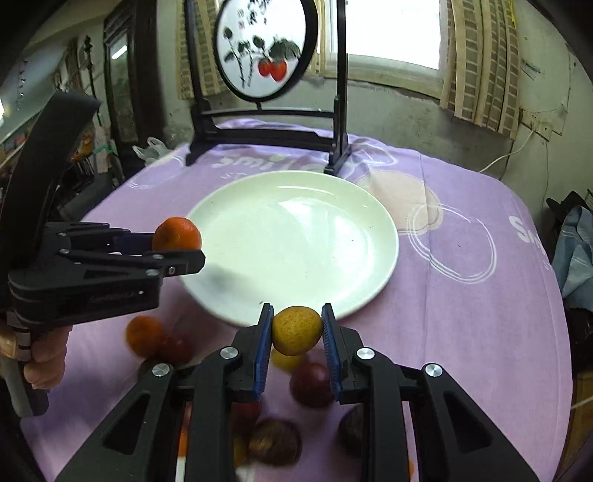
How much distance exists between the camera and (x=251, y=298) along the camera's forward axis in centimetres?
21.8

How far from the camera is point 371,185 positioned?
349 millimetres

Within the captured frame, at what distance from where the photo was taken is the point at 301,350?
102 mm

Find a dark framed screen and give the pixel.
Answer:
[267,48]

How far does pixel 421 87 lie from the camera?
2.082 feet

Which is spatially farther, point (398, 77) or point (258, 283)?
point (398, 77)

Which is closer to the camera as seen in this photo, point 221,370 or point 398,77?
point 221,370

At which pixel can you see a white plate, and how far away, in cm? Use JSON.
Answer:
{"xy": [296, 237], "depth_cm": 27.7}

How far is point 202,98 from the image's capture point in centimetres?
42.1

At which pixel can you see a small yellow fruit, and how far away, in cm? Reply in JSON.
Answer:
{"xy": [296, 330], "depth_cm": 10.0}

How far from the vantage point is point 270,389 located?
165 millimetres

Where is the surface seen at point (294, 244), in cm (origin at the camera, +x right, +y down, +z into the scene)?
(-0.3, -0.9, 26.9)

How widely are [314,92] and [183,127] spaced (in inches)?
37.10

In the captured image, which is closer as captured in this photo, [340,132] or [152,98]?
[340,132]

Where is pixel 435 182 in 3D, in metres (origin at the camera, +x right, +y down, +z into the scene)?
(0.252, -0.130, 0.351)

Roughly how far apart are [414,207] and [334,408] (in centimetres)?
28.4

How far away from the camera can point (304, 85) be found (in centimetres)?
83.8

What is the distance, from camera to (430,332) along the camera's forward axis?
18.5 centimetres

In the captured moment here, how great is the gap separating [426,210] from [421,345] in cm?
20.5

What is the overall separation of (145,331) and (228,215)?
194 millimetres
